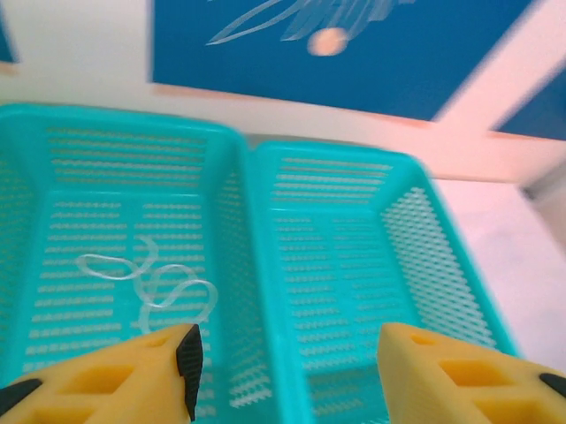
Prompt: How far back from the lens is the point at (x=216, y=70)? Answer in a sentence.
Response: The point at (x=216, y=70) is at a depth of 15.5 inches.

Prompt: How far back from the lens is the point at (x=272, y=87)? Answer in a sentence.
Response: The point at (x=272, y=87) is at a depth of 16.9 inches.

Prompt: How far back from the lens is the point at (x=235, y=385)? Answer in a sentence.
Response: The point at (x=235, y=385) is at a depth of 13.4 inches.

